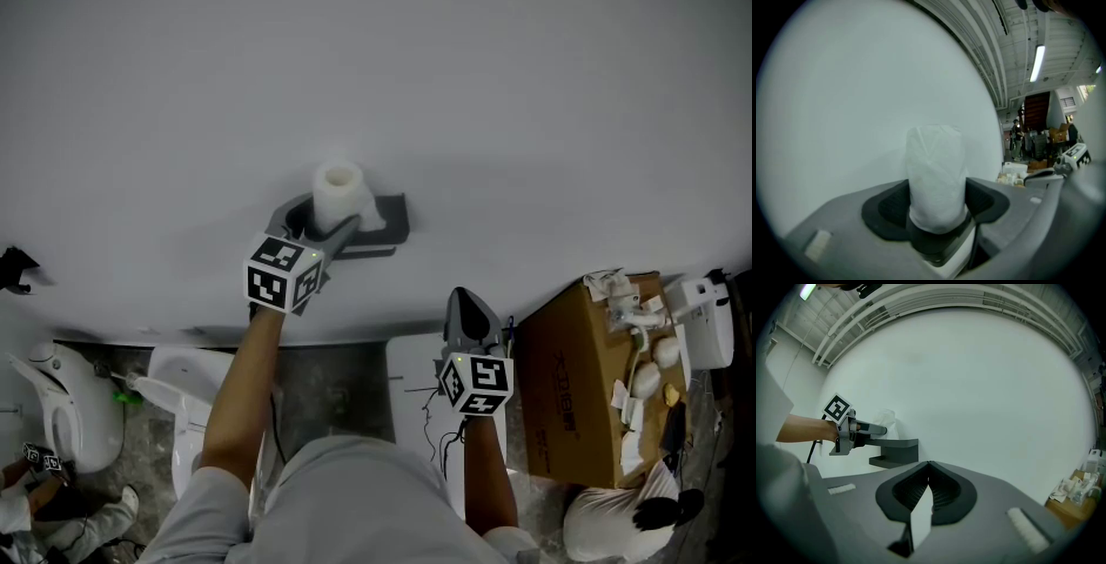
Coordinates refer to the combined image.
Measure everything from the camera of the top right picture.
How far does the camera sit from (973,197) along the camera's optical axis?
6.3 centimetres

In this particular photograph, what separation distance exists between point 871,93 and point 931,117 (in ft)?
0.418

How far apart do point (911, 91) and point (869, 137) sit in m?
0.116

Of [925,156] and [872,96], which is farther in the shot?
[872,96]

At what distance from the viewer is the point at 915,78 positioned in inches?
6.31

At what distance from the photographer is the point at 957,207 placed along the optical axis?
2.66 inches

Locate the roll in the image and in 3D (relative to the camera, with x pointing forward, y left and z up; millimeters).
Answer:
(936, 175), at (63, -3, -29)

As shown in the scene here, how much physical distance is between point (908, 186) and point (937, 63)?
35.9 centimetres

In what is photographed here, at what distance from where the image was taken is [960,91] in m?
0.327

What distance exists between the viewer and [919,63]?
172mm

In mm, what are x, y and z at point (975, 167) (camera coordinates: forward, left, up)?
(350, -195, -131)

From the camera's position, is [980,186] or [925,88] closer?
[980,186]

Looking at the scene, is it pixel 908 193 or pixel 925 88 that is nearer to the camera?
pixel 908 193

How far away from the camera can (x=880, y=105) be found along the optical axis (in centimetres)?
10.9

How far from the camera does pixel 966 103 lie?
35.4cm

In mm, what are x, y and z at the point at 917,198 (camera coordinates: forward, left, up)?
(69, 15, -58)

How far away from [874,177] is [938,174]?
0.312ft

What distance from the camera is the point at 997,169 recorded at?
3.165 feet
